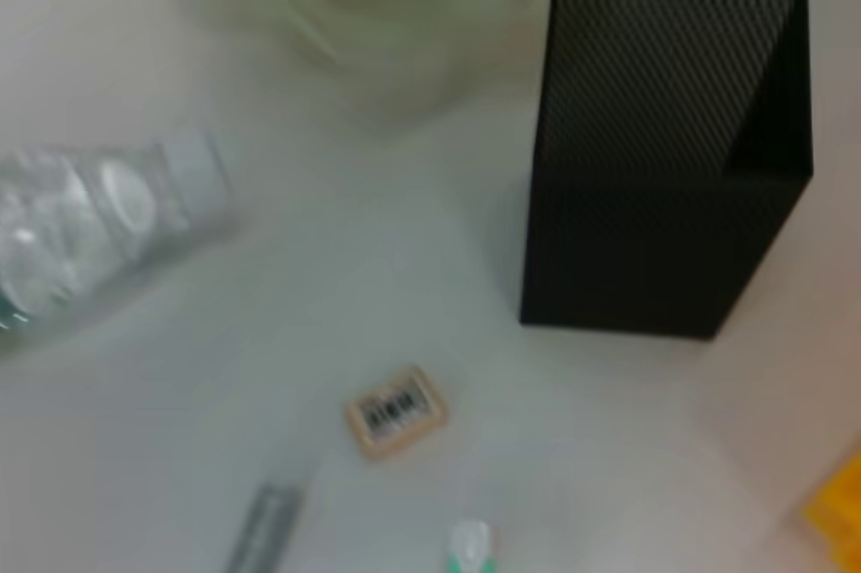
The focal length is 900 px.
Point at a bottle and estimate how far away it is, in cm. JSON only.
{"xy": [41, 240], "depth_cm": 32.2}
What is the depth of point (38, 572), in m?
0.31
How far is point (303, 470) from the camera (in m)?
0.32
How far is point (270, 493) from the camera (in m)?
0.31
